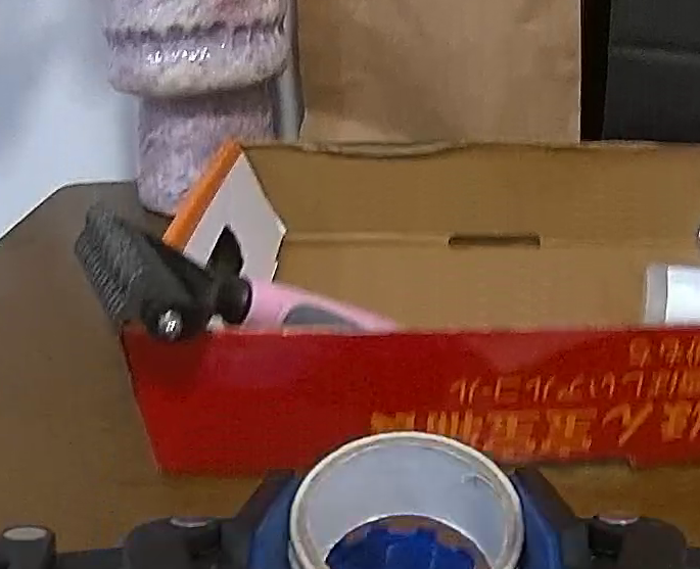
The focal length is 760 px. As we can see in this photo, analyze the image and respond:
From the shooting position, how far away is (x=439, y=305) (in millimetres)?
411

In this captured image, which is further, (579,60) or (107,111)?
(107,111)

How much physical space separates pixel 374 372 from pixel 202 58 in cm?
29.4

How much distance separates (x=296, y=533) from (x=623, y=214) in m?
0.391

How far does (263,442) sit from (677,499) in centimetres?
15.9

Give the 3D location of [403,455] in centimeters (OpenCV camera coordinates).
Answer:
(1.0, 3.4, 15.0)

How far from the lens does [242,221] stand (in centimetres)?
41.6

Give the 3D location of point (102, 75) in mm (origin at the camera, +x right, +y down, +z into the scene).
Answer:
(-213, -178, 611)

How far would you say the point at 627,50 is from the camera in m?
0.448

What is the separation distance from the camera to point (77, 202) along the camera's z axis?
0.579 metres

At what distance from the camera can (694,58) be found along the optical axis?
0.444 m

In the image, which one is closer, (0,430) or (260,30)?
(0,430)

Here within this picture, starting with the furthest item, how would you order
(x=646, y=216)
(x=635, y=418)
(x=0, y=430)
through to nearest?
(x=646, y=216) → (x=0, y=430) → (x=635, y=418)

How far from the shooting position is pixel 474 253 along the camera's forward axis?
0.463 meters

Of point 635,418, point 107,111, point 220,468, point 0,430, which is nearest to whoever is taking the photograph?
point 635,418

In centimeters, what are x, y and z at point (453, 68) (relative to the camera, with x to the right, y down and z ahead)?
(6.9, -14.7, 50.3)

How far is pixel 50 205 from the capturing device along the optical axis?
581 millimetres

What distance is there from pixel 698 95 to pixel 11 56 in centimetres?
55.9

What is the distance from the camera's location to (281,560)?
0.122 meters

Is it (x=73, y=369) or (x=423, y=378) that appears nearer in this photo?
(x=423, y=378)

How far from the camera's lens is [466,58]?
499mm

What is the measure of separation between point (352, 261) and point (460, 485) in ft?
1.039

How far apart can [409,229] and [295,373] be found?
0.232m
